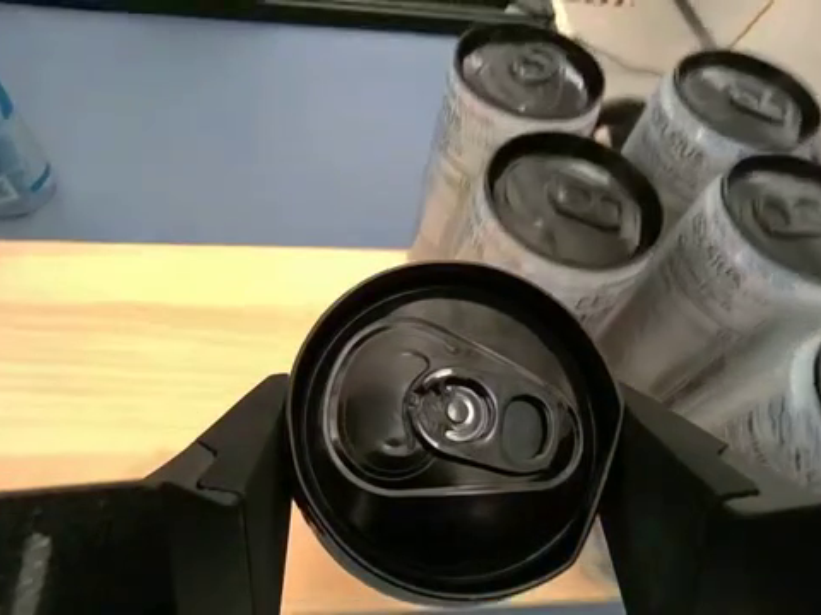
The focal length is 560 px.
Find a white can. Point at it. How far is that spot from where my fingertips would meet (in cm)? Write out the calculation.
Where the fingertips would meet: at (447, 404), depth ≈ 10.9 cm
White can: at (777, 253), depth ≈ 16.5 cm
Ahead = object depth − fingertip depth = 16.5 − 10.9 = 5.6 cm
Right of the fingertips ≈ 10.5 cm
Down from the fingertips ≈ -3.6 cm
Distance = √(ahead² + right² + down²) = √(5.6² + 10.5² + (-3.6)²) = 12.4 cm
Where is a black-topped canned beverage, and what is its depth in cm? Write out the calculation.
Pixel: (561, 221)
Edge pixels: (484, 177), (646, 266)
Size in the image = √((646 − 484)² + (266 − 177)²) = 185 px
Physical size ≈ 5.3 cm
Distance from the camera = focal length × physical size ÷ size in the image = 560 × 5.3 ÷ 185 = 16.0 cm
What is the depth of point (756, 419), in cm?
15.2
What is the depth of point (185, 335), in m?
0.30
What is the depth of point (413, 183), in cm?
43.1
